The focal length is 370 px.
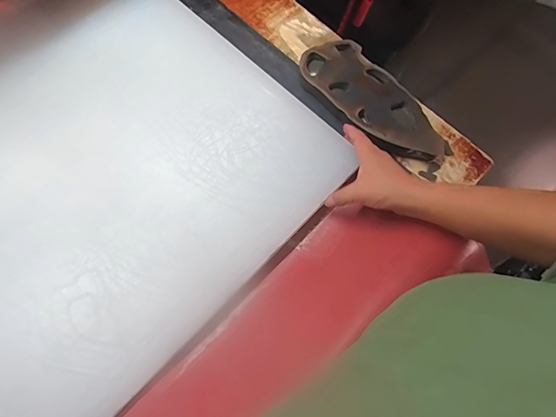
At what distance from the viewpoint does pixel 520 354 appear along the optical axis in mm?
207

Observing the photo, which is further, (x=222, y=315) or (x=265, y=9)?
(x=265, y=9)

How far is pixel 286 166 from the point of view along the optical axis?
1.628ft

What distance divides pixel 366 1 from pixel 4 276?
1.045 m

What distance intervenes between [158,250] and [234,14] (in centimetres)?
41.9

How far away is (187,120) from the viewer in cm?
50.9

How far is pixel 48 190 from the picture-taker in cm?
46.2

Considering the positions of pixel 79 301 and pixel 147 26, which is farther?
pixel 147 26

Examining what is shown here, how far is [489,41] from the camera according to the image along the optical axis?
153.3 cm

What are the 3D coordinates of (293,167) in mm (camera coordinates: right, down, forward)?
(21, -55, 497)

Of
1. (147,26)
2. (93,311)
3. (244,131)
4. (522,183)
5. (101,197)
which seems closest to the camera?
(93,311)

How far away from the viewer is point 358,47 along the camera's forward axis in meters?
0.599

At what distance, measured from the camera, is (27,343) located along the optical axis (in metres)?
0.403

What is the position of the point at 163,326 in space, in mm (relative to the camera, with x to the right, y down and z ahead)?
(-130, 134, 423)

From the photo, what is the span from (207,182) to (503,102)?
5.529ft

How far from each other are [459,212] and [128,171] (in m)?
0.396

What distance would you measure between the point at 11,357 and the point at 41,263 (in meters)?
0.101

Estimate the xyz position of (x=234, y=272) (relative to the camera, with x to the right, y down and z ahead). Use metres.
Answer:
(-0.053, 0.078, 0.457)

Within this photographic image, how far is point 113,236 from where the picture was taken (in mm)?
448

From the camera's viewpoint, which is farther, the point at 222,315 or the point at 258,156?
the point at 258,156

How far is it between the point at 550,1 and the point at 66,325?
237.6 centimetres

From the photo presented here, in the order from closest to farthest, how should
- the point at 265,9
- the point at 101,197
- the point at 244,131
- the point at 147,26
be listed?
1. the point at 101,197
2. the point at 244,131
3. the point at 147,26
4. the point at 265,9

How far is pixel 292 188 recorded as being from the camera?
19.39 inches
